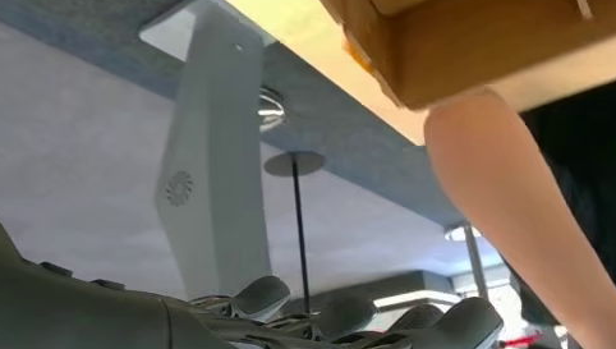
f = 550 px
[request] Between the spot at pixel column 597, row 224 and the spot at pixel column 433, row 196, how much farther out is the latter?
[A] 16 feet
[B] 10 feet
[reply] B
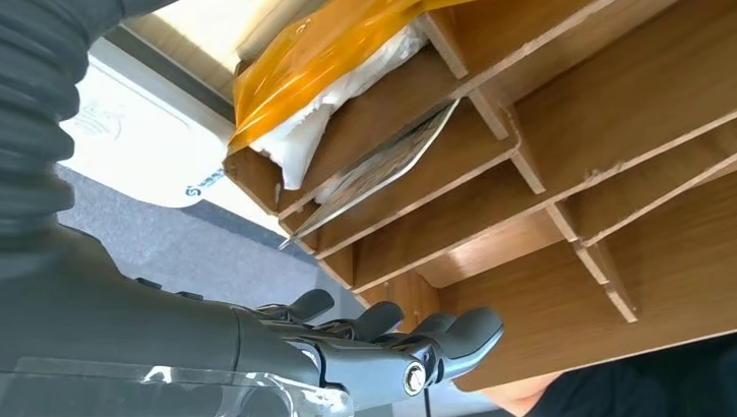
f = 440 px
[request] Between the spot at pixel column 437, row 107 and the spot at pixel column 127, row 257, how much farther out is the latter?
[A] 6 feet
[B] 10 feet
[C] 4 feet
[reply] A
